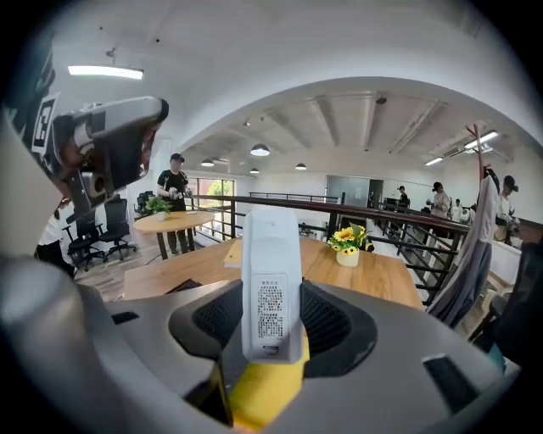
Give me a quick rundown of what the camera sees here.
It's a wide fisheye view of an open indoor workspace with a white ceiling, railings and wooden tables. A white device with a printed label is right in front, at the gripper, with something yellow below it. Several people stand further back, and there are office chairs on the left and clothing hanging on a rack at the right.
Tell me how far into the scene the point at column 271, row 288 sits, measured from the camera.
It's roughly 0.09 m from the lens.
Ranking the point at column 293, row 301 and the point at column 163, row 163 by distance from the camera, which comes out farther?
The point at column 163, row 163, I'd say.
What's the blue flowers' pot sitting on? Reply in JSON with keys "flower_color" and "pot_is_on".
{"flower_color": "yellow, not blue", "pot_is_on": "wooden table"}
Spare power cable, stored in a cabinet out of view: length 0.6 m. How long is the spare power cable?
The spare power cable is 0.6 m long.
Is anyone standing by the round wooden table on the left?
Yes, a person in dark clothes and a cap is standing next to it.
